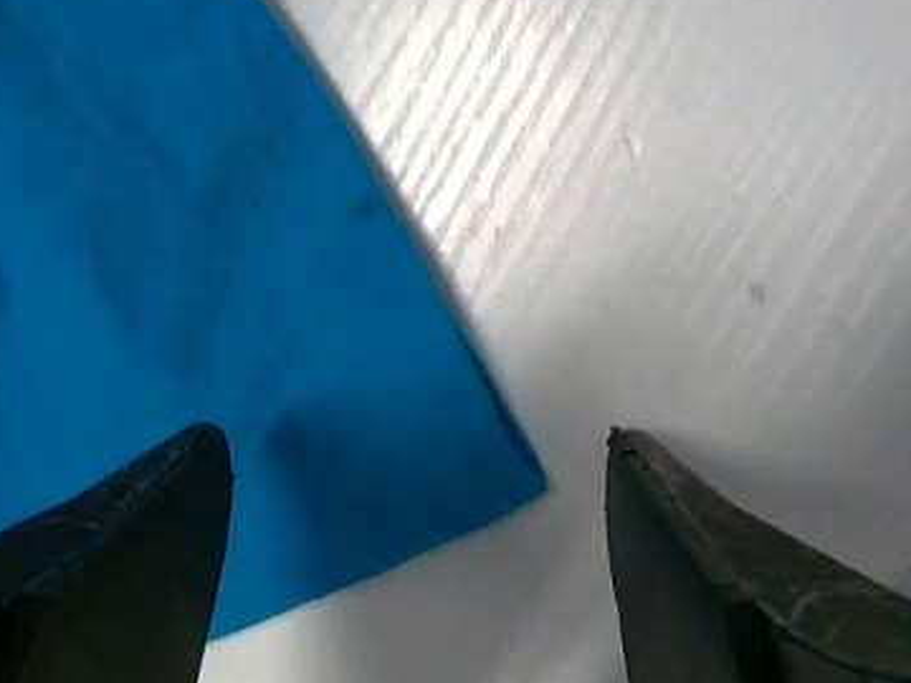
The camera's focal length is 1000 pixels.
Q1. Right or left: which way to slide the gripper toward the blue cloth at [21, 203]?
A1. left

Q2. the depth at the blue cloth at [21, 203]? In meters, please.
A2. 0.167 m

